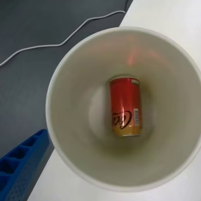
Measured point to point, the white bin located at [59, 127] and the can located at [125, 106] are 0.172 meters apart.
The breadth of the can located at [125, 106] is about 0.061 meters.
In the real world, the longest dimension of the can located at [125, 106] is about 0.118 meters.
From where the picture was taken, the can located at [125, 106] is about 0.426 meters away.
